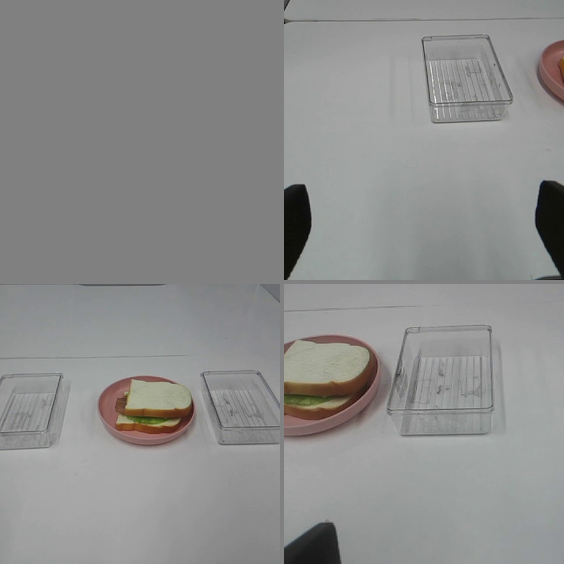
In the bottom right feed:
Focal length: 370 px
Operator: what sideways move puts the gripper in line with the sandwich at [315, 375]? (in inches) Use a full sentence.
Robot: The TCP must translate sideways to align with the sandwich at [315, 375], by 7.4 in left.
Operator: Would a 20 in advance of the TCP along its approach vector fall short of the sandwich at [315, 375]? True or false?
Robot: false
